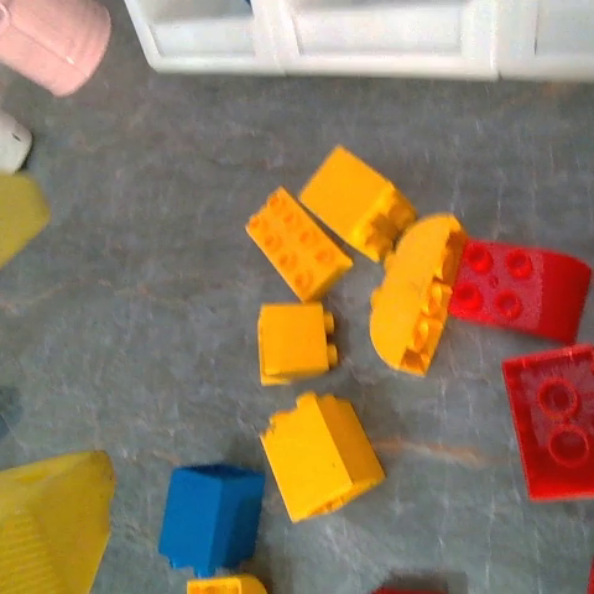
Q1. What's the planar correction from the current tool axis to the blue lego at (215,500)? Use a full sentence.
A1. To center the blue lego at (215,500) on the tool axis, the gripper moves 62 mm to the left and 101 mm down.

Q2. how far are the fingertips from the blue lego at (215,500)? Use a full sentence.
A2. From the end effector fingertips to the blue lego at (215,500) it is 144 mm.

